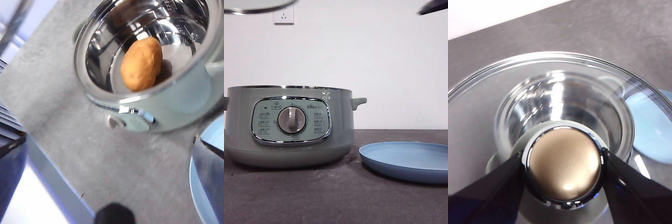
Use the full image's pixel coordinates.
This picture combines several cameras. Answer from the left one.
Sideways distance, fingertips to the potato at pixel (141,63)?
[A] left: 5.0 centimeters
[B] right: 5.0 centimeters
B
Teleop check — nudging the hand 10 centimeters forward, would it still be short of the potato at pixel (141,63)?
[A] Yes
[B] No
A
